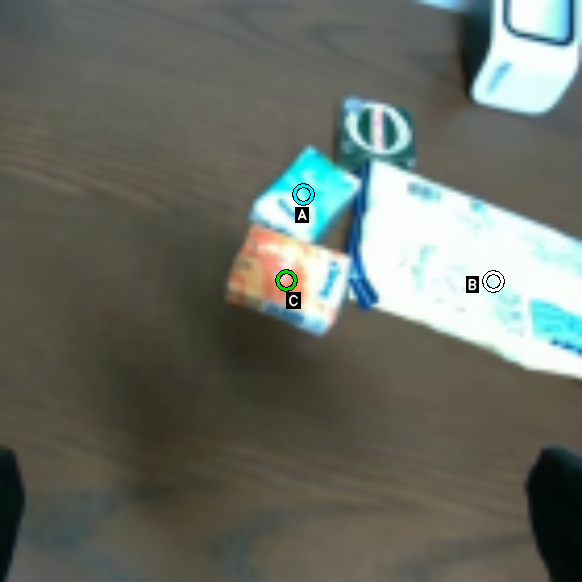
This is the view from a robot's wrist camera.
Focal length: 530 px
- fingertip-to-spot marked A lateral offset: 2.3 centimetres right
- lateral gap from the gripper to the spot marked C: 1.1 centimetres right
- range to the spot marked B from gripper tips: 31.2 centimetres
